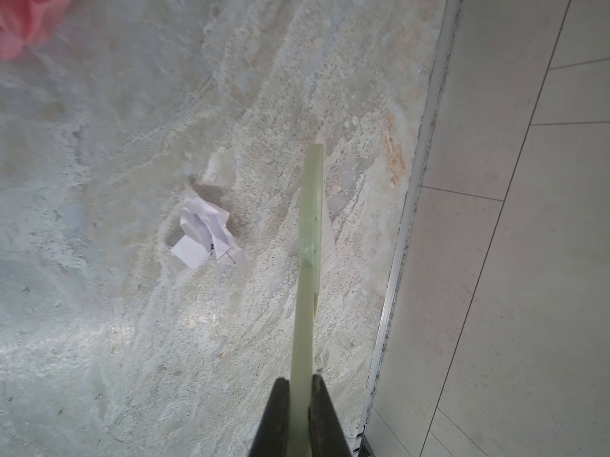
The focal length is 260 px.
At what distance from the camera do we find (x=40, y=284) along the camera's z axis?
0.137m

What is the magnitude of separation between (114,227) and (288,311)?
0.466ft

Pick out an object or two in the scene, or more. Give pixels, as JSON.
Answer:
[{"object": "brush", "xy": [309, 237]}]

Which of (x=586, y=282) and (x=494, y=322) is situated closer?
(x=586, y=282)

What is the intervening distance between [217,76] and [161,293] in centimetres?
13.5

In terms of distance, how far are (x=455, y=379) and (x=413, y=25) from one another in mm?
326

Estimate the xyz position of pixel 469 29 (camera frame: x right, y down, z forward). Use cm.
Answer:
(15.7, -17.8, 27.0)

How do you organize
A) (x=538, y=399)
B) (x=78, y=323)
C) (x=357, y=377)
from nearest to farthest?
(x=78, y=323)
(x=538, y=399)
(x=357, y=377)

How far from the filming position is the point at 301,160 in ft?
0.631

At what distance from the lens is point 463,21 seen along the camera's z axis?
274 millimetres

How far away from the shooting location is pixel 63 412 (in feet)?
0.518

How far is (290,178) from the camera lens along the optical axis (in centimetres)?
19.2

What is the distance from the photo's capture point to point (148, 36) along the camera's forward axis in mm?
135

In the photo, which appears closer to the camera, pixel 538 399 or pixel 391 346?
pixel 538 399

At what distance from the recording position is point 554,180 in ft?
0.721

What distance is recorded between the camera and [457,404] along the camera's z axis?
0.288m

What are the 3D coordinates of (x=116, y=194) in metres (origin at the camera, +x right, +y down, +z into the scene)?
(-0.109, -0.019, 0.144)

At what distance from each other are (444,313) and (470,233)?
0.091 meters
